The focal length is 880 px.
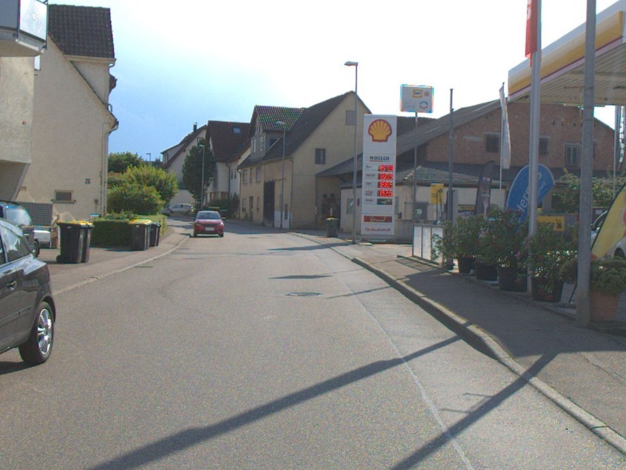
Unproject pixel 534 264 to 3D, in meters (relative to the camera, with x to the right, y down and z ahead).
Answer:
(3.60, 0.46, 14.22)

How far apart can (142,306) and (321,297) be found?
10.8ft

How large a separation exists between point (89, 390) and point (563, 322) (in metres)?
6.22

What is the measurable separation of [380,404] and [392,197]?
37.9m

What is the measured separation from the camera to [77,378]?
8.28 meters

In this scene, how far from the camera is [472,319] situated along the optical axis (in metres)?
11.8

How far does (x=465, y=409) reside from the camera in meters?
6.89

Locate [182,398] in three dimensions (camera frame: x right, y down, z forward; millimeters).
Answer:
(-1070, 1276, 7257)

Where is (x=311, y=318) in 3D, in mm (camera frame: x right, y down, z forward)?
(-17, 1158, 12806)

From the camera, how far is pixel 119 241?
3687cm

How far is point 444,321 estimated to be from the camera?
1252 centimetres

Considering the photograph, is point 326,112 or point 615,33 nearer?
point 615,33

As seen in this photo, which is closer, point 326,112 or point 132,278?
point 132,278

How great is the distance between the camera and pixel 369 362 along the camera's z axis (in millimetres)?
9180

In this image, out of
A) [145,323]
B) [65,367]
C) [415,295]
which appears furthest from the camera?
[415,295]

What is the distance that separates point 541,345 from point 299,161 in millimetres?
62599

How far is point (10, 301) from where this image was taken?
7.88 meters

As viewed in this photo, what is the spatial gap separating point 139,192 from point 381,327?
129 ft

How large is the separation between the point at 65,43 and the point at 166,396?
33.7 meters

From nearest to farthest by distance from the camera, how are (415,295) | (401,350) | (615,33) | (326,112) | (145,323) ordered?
(401,350), (145,323), (415,295), (615,33), (326,112)

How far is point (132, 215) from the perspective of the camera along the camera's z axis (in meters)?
43.2

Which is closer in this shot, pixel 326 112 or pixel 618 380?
pixel 618 380

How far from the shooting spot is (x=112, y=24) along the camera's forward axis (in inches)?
1583
